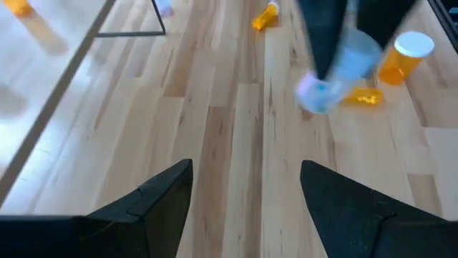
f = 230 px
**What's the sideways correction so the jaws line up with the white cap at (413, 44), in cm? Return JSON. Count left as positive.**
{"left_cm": -24.5}

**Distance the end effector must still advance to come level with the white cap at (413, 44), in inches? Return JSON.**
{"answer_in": 9.7}

